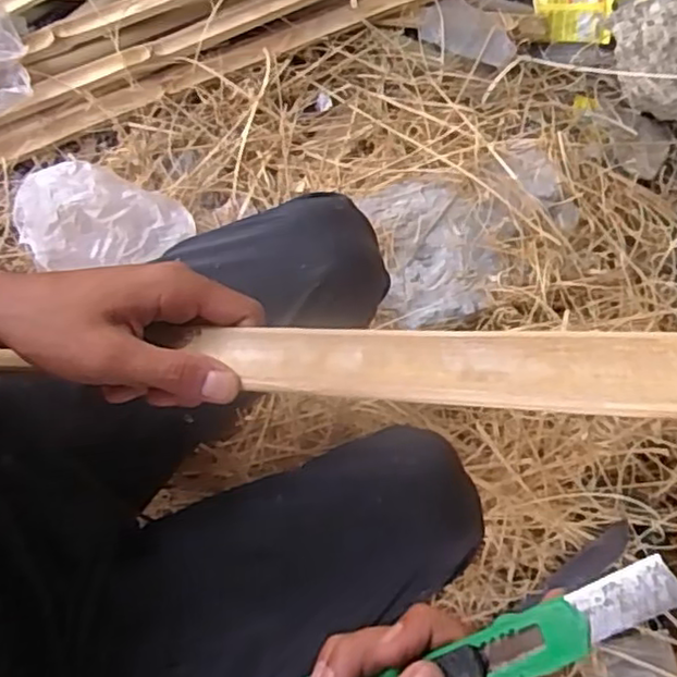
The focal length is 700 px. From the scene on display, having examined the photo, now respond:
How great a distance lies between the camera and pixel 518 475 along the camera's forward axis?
2.576ft

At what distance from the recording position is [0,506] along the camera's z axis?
20.88 inches

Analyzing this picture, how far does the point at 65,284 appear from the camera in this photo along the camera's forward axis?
37.3 cm

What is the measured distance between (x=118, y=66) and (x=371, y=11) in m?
0.369

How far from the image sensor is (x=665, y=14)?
0.938 m

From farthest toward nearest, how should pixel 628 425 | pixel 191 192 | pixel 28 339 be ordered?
pixel 191 192 → pixel 628 425 → pixel 28 339

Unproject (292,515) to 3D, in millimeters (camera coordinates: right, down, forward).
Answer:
(-34, 131, 549)

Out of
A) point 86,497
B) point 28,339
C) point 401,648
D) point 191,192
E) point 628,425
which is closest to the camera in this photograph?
point 401,648

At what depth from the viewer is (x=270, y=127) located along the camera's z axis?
933 millimetres

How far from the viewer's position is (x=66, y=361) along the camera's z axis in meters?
0.357

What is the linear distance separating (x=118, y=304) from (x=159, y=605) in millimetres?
279

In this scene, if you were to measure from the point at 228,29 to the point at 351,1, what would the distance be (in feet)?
0.602

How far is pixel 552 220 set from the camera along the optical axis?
0.868 meters

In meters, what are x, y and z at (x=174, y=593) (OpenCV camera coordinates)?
(-0.121, 0.186, 0.548)

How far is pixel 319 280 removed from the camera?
0.500m

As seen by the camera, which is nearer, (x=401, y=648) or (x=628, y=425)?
(x=401, y=648)

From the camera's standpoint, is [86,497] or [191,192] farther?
[191,192]

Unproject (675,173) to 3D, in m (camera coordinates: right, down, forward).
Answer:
(0.493, -0.242, 0.983)

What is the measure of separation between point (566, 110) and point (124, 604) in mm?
862

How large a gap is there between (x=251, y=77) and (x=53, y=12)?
28.9cm

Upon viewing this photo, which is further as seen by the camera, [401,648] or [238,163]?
[238,163]

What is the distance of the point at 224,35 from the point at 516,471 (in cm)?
68.5

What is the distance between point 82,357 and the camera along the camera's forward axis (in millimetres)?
354
